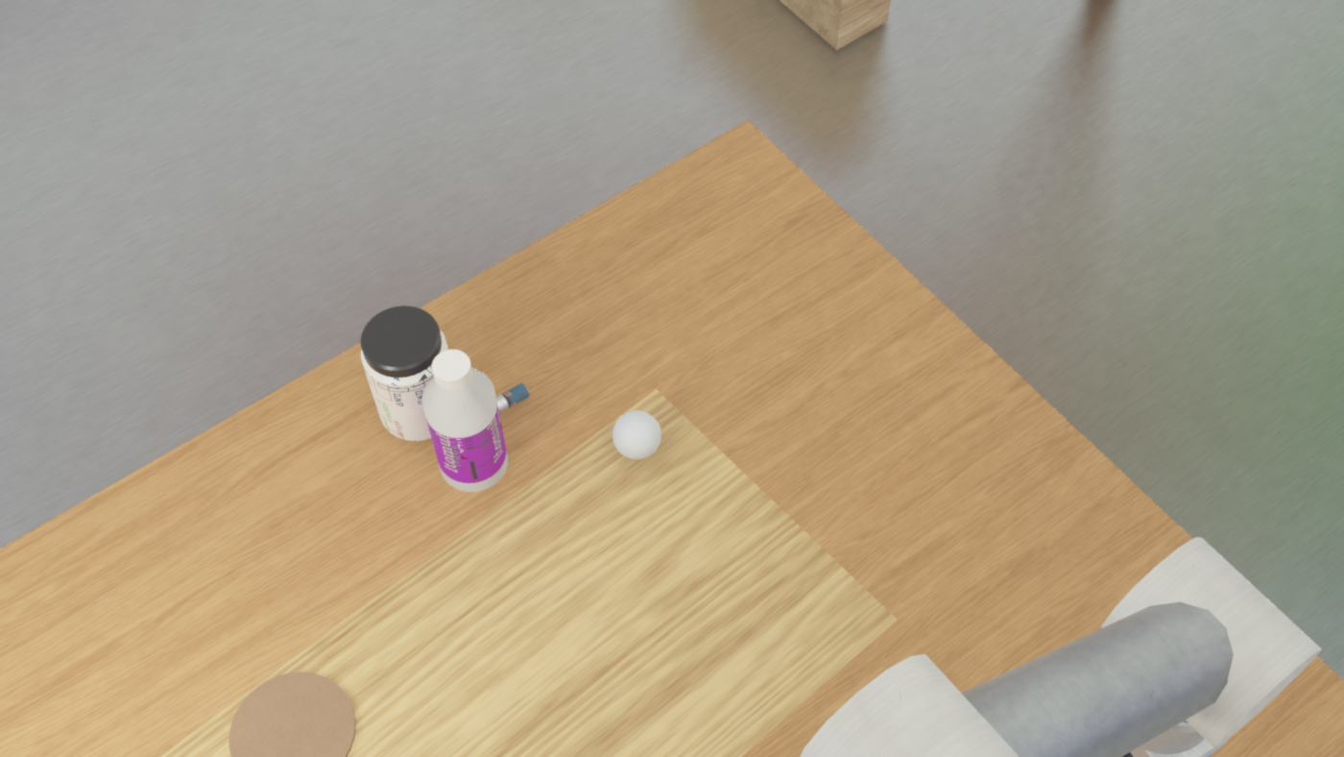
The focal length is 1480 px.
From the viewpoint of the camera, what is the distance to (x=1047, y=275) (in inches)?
95.88

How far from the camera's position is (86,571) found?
4.051ft

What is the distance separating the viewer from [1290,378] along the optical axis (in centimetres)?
232.1

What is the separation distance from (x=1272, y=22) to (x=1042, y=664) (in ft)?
7.996

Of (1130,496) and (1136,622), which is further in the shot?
(1130,496)

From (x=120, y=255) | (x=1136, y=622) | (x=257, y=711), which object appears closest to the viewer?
(x=1136, y=622)

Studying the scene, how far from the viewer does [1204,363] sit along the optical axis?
2337mm

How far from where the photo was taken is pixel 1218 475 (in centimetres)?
222.6

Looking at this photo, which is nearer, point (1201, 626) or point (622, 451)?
point (1201, 626)

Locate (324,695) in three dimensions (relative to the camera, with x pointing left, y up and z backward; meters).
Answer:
(0.274, -0.250, -1.169)

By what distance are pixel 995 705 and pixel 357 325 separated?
190.1 cm

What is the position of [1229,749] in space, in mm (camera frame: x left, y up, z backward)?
(-430, -286, -1144)

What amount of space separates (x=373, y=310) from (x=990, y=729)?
192.9cm

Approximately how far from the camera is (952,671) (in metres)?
1.180

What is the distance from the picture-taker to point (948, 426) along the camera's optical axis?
4.287ft

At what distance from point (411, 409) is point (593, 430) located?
0.531ft

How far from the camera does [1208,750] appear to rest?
86.5 centimetres

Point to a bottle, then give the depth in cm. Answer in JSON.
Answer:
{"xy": [465, 424], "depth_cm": 118.5}
